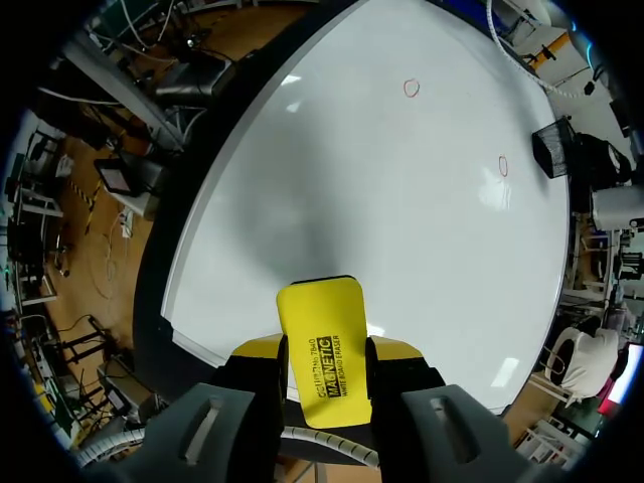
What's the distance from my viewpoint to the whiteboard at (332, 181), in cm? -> 18.6 cm
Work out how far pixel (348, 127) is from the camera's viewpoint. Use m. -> 0.189 m
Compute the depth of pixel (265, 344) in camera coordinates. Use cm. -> 8.7 cm
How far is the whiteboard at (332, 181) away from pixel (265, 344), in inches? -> 5.8 in
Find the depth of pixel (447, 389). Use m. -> 0.051 m
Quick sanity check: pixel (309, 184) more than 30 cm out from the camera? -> no
